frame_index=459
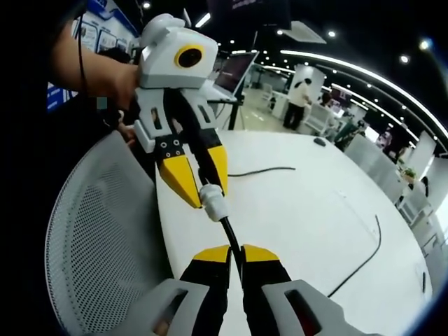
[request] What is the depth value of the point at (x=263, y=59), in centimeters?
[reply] 477.7 cm.
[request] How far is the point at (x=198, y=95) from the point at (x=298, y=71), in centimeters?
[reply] 655.3 cm.
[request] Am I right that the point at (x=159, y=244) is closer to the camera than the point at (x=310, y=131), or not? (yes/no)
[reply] Yes.
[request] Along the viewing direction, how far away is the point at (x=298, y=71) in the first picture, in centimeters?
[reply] 446.1 cm.
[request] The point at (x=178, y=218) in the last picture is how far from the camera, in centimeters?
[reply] 27.6 cm.
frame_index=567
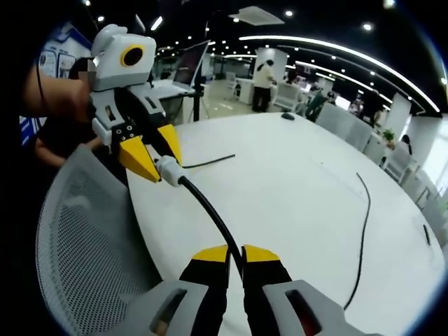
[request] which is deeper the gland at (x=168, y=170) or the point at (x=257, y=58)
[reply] The point at (x=257, y=58).
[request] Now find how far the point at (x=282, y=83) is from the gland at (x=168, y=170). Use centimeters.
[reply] 318.1 cm.
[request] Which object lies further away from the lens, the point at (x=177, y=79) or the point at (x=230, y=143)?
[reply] The point at (x=177, y=79).
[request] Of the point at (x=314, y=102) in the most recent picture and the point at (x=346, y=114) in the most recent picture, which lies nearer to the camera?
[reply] The point at (x=346, y=114) in the most recent picture.
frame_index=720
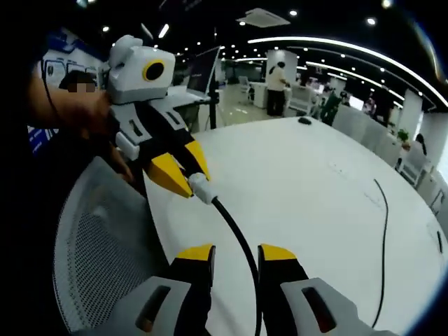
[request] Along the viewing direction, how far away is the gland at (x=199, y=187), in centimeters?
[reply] 13.4 cm.
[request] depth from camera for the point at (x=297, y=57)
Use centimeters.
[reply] 428.2 cm.
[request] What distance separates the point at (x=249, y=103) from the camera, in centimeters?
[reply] 429.2 cm.
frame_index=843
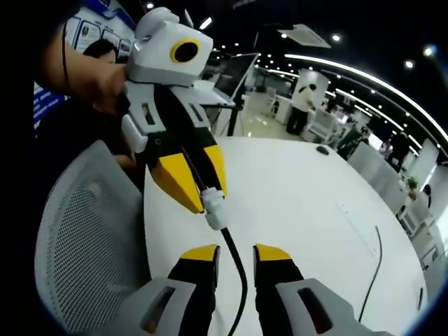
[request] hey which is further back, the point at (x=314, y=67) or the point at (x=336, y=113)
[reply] The point at (x=314, y=67).
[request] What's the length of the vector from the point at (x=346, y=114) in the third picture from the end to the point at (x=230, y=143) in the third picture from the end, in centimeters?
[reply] 101.2 cm.
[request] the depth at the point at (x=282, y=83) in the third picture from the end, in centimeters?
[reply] 247.3 cm.
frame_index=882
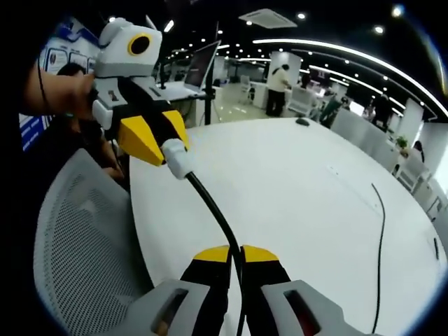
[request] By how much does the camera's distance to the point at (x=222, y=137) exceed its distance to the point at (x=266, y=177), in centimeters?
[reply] 16.3 cm.
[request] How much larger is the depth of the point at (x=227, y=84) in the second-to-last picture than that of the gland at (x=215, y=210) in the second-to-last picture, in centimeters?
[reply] 47.3 cm.
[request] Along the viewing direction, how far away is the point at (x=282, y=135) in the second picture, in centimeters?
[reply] 64.9 cm.
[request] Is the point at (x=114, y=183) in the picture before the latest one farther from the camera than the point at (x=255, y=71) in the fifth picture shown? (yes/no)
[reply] No.
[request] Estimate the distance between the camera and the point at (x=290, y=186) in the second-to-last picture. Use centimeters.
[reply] 45.2 cm.
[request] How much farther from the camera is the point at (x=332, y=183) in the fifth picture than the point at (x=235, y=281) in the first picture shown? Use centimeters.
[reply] 19.1 cm.
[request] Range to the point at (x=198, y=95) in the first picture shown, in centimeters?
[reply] 15.9 cm.
